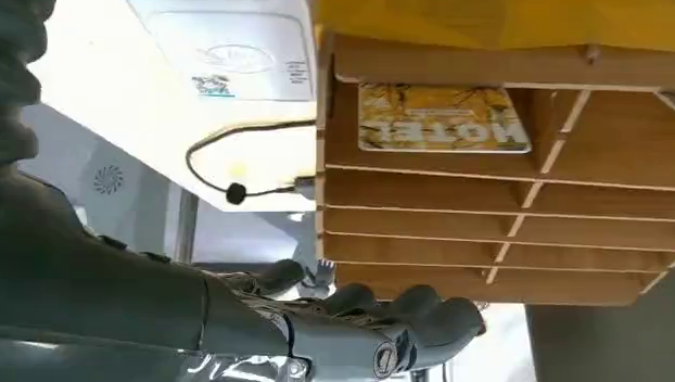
the spot at pixel (x=584, y=38) distance from lens - 16.9 cm
est. distance the spot at pixel (x=417, y=79) to the spot at pixel (x=584, y=38) - 6.5 cm
farther from camera (the spot at pixel (x=419, y=227) vs the spot at pixel (x=510, y=128)) - The spot at pixel (x=419, y=227)
depth at the spot at pixel (x=417, y=79) - 16.9 cm
